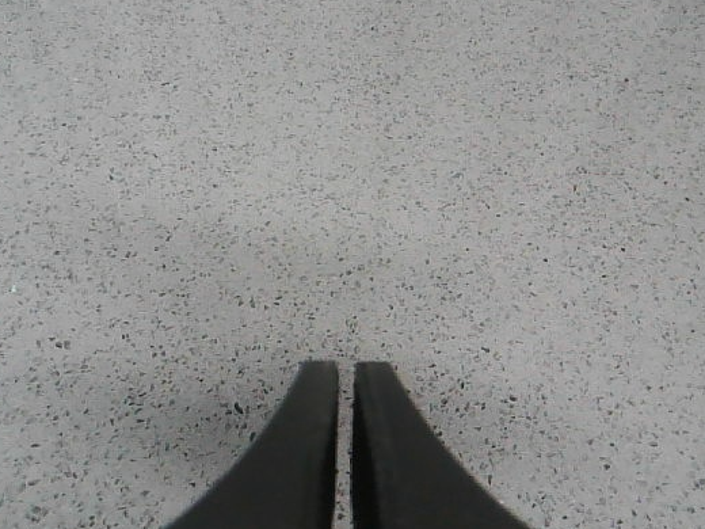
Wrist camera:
(1) In the actual world, the spot at (442, 525) is how far from the spot at (186, 229)? Reply in plain English.
Solution: Roughly 0.284 m.
(2) is the spot at (303, 179) nearer to camera compared to the spot at (106, 429)
Return a boolean.
Solution: false
(3) What's the distance to the spot at (442, 525) from the camera position? Reply in plain English.
Solution: I'd estimate 0.068 m.
(4) distance camera the spot at (126, 134)
Reply in plain English.
Solution: 0.363 m from the camera.
(5) What's the distance from my viewpoint to the spot at (669, 19)? Reply in plain English.
Solution: It's 0.433 m away.
